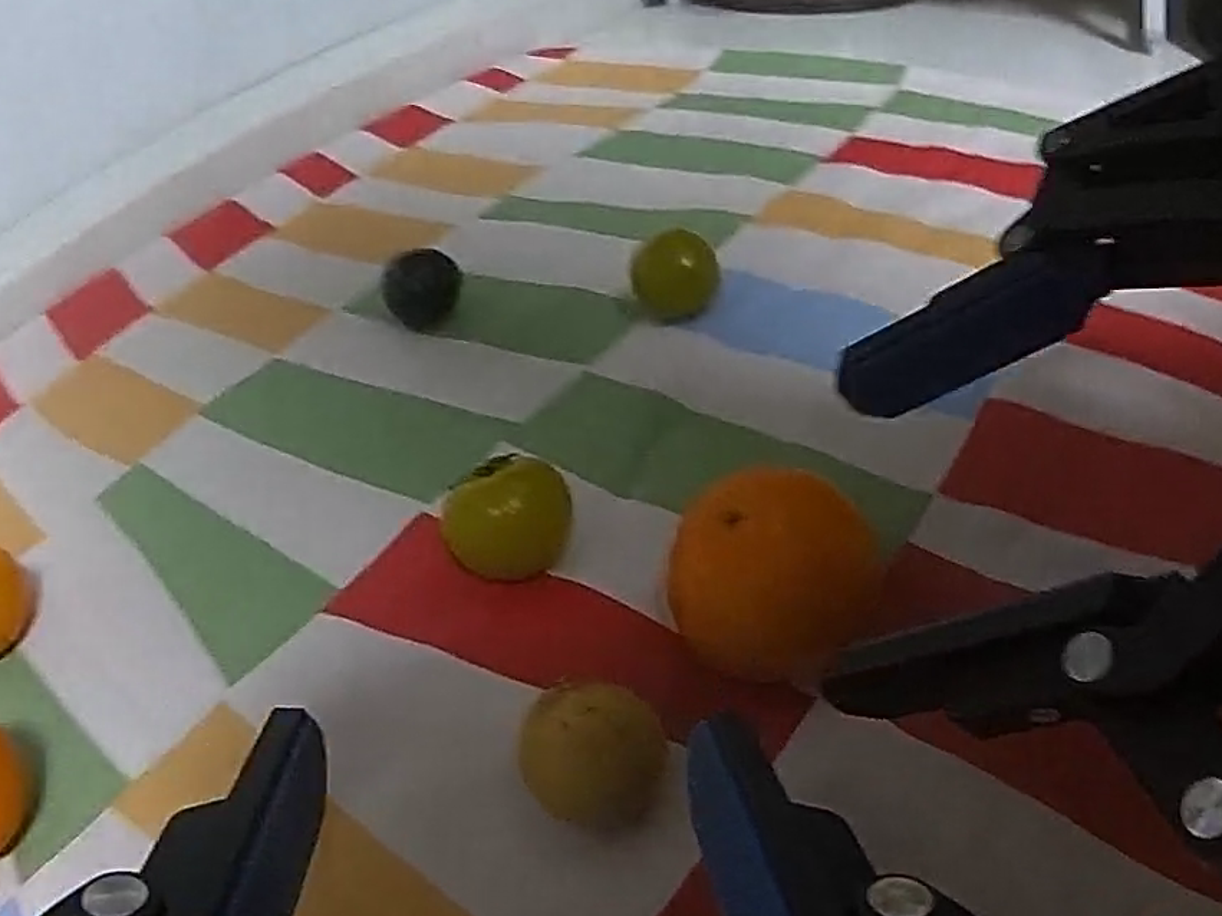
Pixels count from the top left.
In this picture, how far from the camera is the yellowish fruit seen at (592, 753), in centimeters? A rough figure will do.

About 14cm.

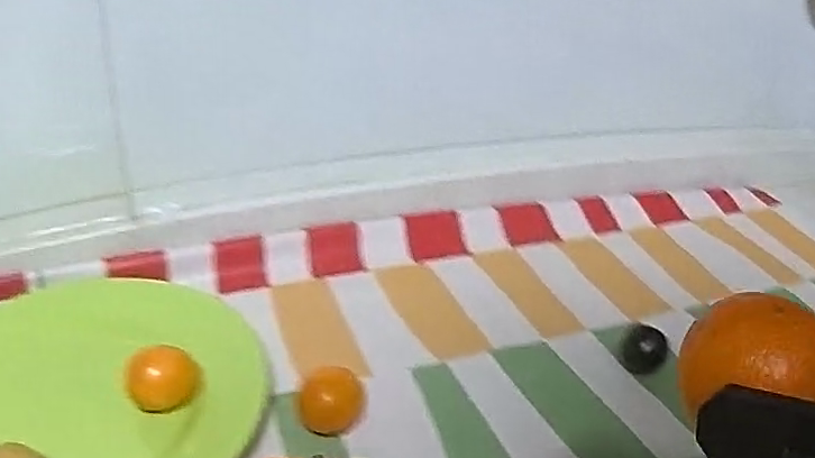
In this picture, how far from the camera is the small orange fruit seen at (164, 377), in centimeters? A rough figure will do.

About 32cm.

